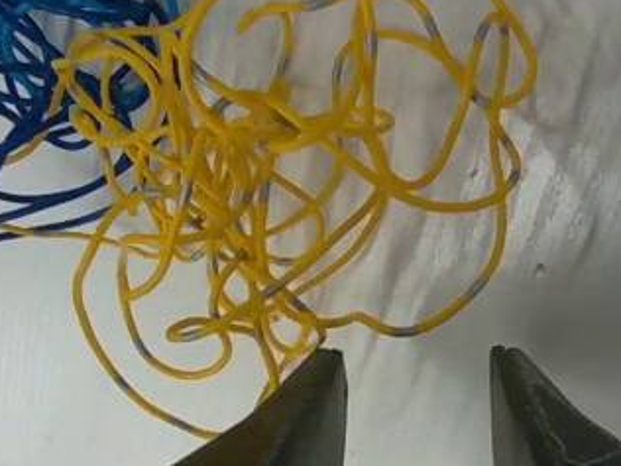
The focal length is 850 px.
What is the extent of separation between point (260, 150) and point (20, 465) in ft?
0.43

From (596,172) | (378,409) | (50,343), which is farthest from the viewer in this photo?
(50,343)

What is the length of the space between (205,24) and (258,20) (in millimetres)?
13

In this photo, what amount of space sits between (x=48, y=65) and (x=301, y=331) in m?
0.08

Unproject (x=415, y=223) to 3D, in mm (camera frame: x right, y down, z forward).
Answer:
(20, -2, 158)

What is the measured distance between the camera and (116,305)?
0.21m

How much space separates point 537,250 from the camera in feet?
0.47

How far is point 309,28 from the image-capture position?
6.43 inches

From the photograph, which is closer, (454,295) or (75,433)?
(454,295)

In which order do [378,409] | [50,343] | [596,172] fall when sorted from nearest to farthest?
[596,172], [378,409], [50,343]

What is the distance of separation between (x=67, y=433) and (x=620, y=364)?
14.9 centimetres

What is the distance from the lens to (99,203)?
0.20 metres

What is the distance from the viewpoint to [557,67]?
137 mm

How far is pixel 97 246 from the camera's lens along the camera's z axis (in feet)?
0.67

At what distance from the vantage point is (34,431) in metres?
0.24

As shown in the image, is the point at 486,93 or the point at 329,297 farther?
the point at 329,297

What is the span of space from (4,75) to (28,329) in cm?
6.9

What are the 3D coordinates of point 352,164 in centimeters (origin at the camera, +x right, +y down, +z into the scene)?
(0.8, -1.3, 15.9)

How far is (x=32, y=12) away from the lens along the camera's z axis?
190 millimetres

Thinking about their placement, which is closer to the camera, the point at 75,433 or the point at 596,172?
the point at 596,172

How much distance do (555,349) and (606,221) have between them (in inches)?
0.99

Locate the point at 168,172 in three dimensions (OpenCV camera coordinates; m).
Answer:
(-0.027, -0.012, 0.171)

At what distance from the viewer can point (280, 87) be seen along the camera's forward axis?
17.0cm
